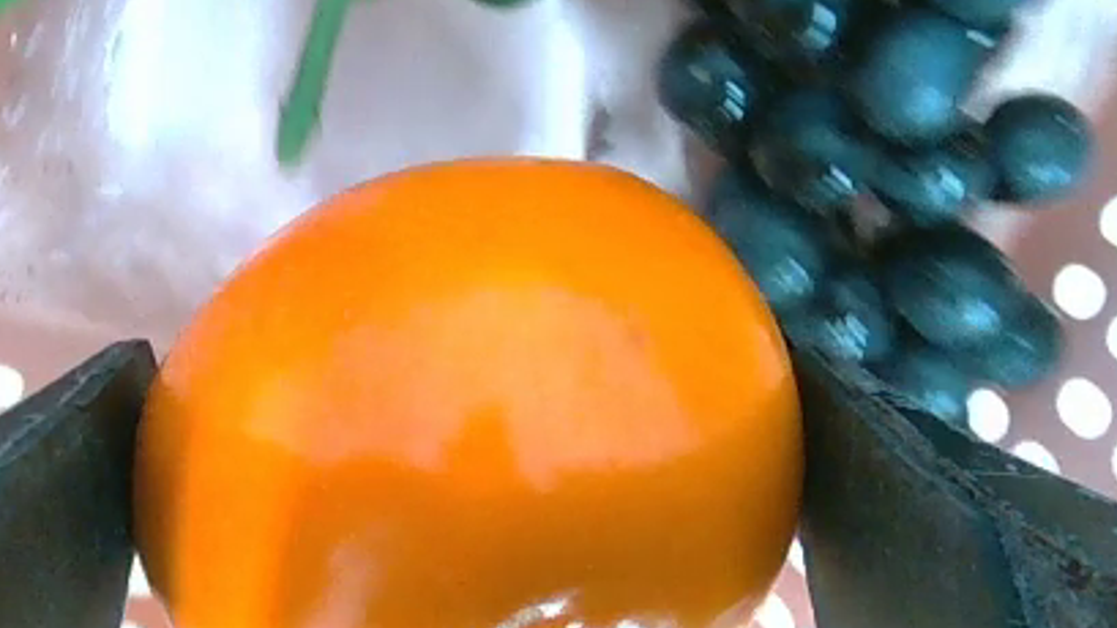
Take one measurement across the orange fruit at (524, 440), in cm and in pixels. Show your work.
Physical span ≈ 7.3 cm
Opposite edges: (174, 616), (770, 318)
Span in the image = √((770 - 174)² + (616 - 318)²) = 666 px
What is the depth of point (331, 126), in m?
0.181
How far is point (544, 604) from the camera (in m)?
0.103
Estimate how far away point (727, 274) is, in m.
0.121
